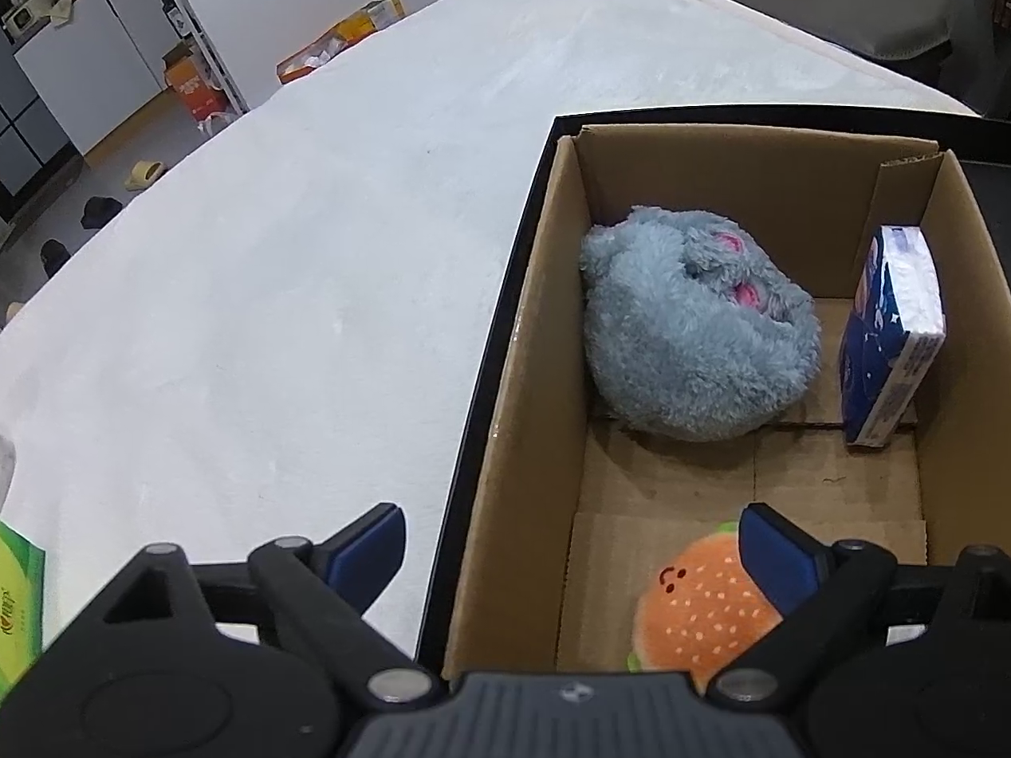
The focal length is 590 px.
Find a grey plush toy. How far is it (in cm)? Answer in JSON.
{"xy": [702, 339], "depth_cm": 18.5}
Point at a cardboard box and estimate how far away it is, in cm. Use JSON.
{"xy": [583, 505], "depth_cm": 23.6}
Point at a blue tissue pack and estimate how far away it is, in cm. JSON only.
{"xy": [893, 336], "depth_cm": 17.0}
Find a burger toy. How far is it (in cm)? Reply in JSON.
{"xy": [702, 610], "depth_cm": 16.9}
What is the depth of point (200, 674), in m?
0.053
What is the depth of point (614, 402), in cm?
22.1
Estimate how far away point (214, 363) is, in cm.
33.8
